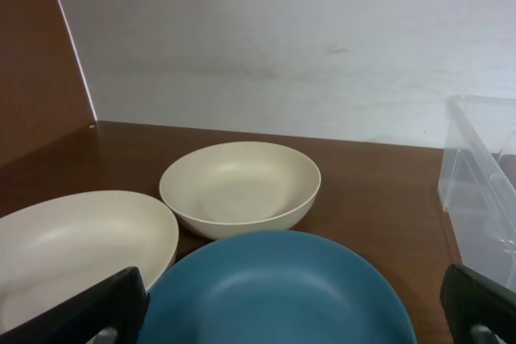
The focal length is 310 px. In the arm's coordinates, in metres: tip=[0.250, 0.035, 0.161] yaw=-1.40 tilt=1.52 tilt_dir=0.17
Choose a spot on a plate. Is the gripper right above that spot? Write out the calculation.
Plate: pixel (278, 288)
Spot straight below the gripper: below the image
Offset right in the image ≈ -0.012 m
Offset up in the image ≈ 0.136 m
Image right, in the arm's axes = (cos(yaw), sin(yaw)) = (cos(-1.40), sin(-1.40)) = (0.170, -0.985)
Image up, in the arm's axes = (-sin(yaw), cos(yaw)) = (0.985, 0.170)
Move = offset right · image right + offset up · image up = -0.012 · (0.170, -0.985) + 0.136 · (0.985, 0.170) = (0.132, 0.035) m
Goal = tip + move = (0.250, 0.035) + (0.132, 0.035) = (0.382, 0.070) m
Distance to move = √(0.132² + 0.035²) = 0.137 m
Lined up (within 0.02 m)? 0.137 ≥ 0.02, so no
